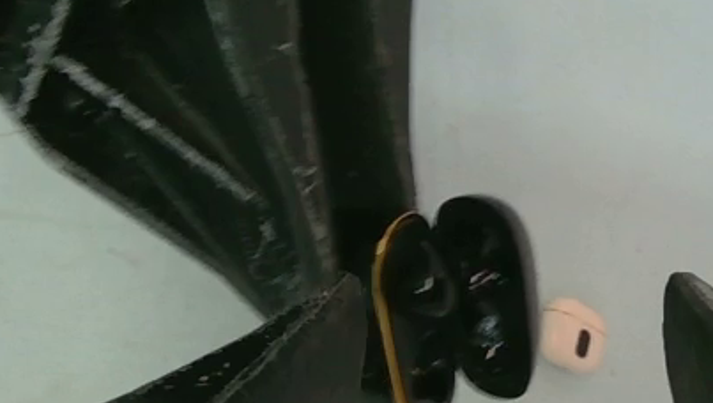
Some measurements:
How much distance separates the camera from point x=55, y=126?
[1] 16.9 centimeters
[2] 28.8 centimeters
-> [1]
How much distance separates the camera from point x=386, y=149?
[1] 9.4 centimeters
[2] 17.0 centimeters
-> [2]
How much distance separates the camera from point x=117, y=27?
[1] 15.5 centimeters
[2] 8.5 centimeters
-> [1]
How much distance separates the camera from point x=73, y=364?
[1] 24.6 centimeters
[2] 34.6 centimeters
-> [2]
How much distance separates the camera from point x=333, y=329?
[1] 19.2 centimeters
[2] 12.9 centimeters
-> [2]
How much distance separates the camera from point x=291, y=43?
[1] 26.2 centimeters
[2] 14.4 centimeters
[3] 7.9 centimeters
-> [2]
At what distance from the camera does point x=312, y=368 appear?
[1] 21.4 centimeters
[2] 6.3 centimeters
[3] 11.6 centimeters
-> [3]
